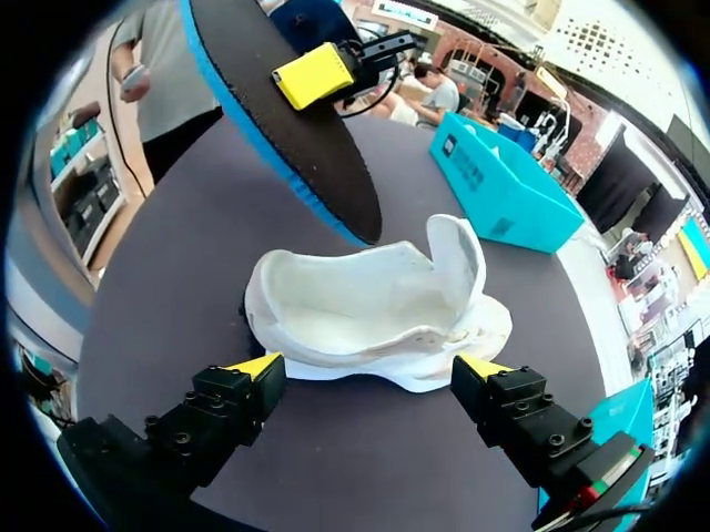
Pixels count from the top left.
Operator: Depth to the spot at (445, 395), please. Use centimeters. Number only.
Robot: 23.0
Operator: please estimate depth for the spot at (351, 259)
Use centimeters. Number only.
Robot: 18.9
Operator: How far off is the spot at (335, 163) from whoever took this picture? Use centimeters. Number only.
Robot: 9.6
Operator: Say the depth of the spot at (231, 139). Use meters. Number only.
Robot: 0.428
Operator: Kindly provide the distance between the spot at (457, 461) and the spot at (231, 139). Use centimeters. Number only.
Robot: 73.5
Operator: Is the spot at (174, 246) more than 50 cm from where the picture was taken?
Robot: no
